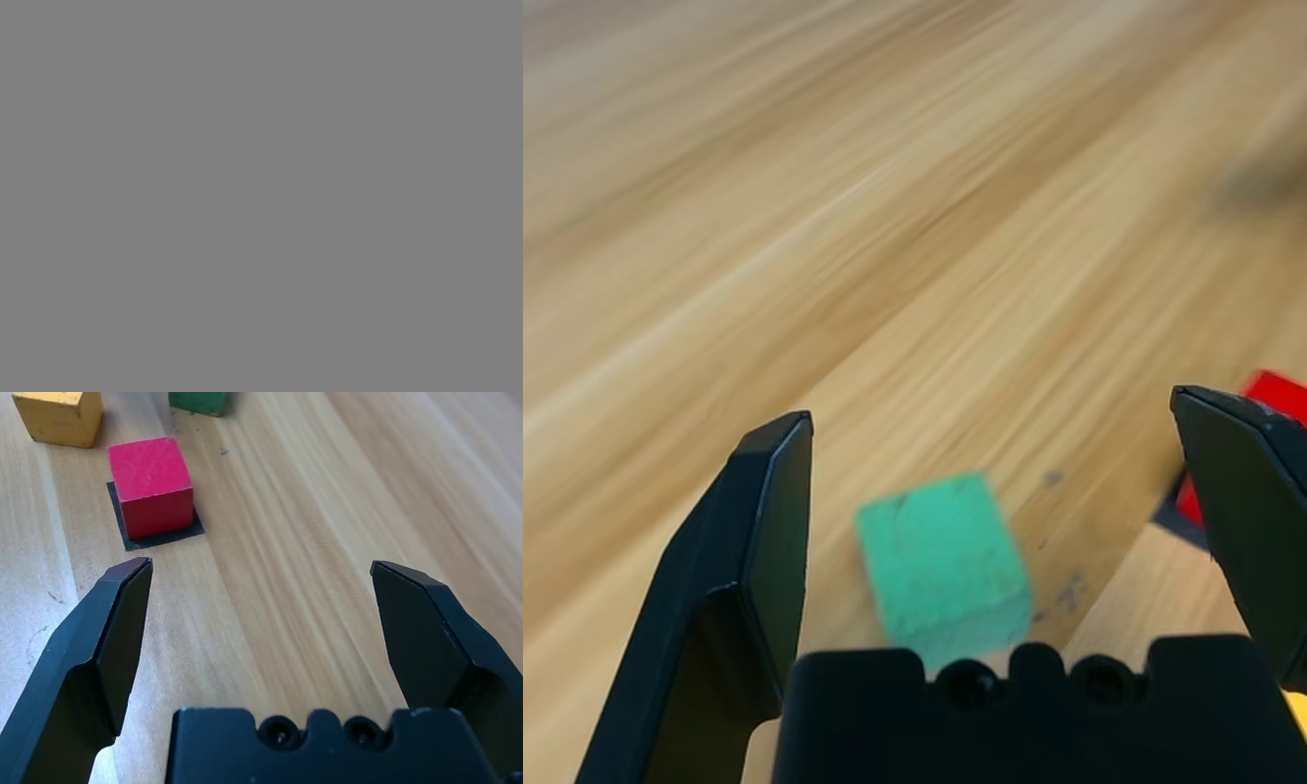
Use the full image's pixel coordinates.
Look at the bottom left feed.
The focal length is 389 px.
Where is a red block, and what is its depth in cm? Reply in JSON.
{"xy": [153, 485], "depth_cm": 20.8}
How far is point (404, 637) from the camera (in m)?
0.104
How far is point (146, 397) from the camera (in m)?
0.294
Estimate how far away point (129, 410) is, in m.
0.286
